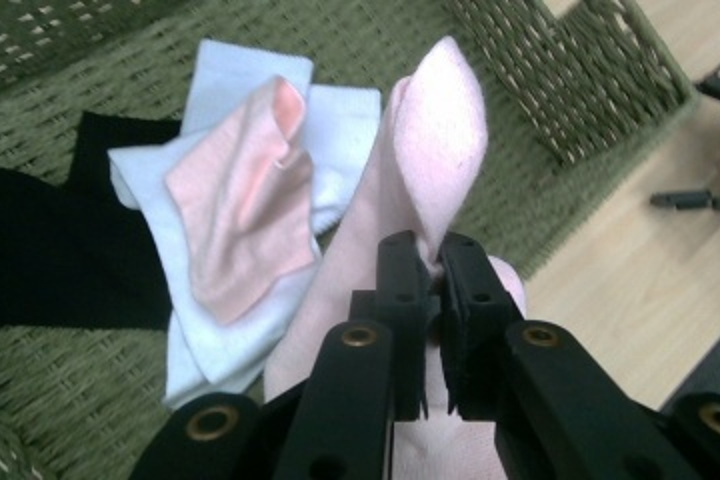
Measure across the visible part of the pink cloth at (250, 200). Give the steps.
True span: about 6.9 cm
Edge pixels: (182, 217), (309, 186)
Span in the image = sqrt((309 - 182)^2 + (217 - 186)^2) = 131 px
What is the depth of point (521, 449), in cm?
7.1
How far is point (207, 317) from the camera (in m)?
0.219
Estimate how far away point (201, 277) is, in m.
0.209
